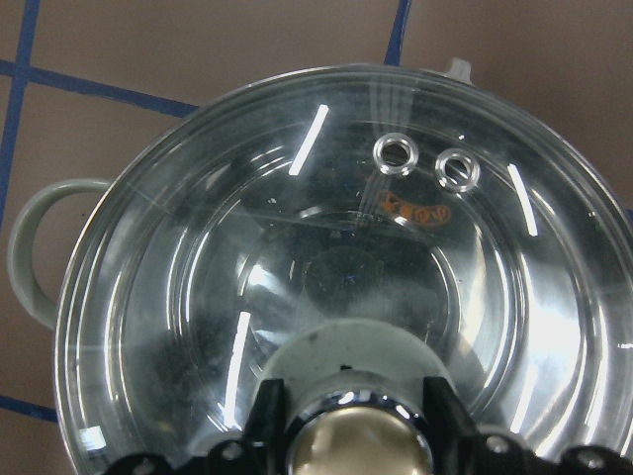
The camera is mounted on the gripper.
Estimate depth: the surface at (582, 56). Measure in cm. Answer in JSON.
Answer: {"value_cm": 29.5}
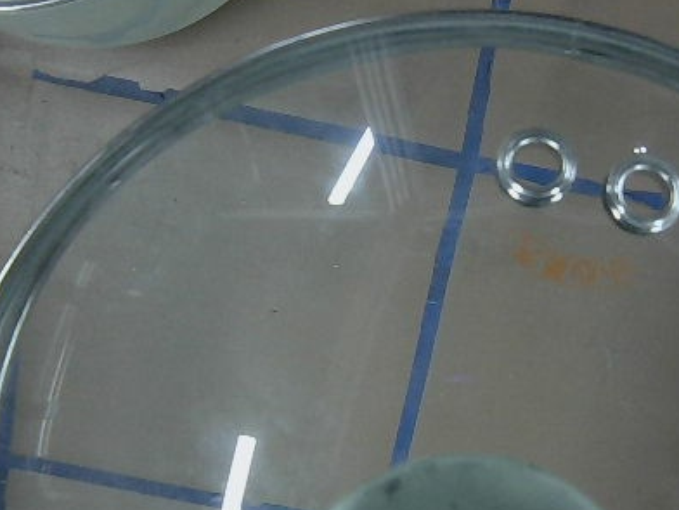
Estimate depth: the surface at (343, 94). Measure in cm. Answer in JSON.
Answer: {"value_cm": 45.4}
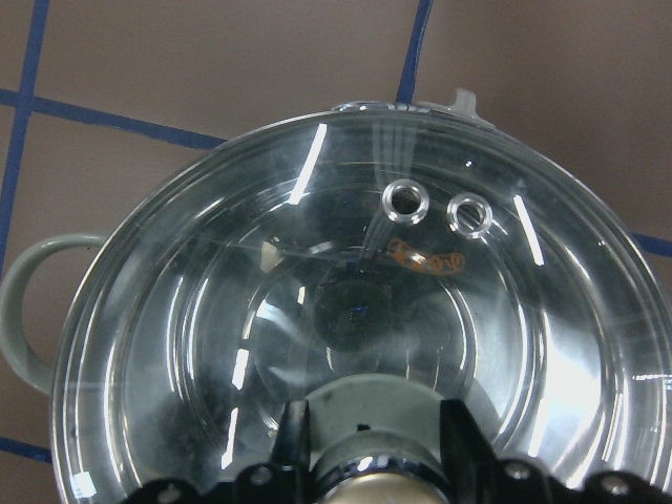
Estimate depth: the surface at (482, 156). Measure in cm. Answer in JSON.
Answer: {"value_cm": 19.3}
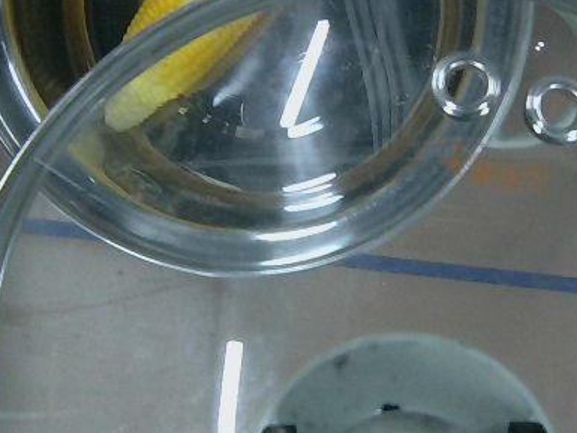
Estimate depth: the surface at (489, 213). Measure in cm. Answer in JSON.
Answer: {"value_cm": 42.4}
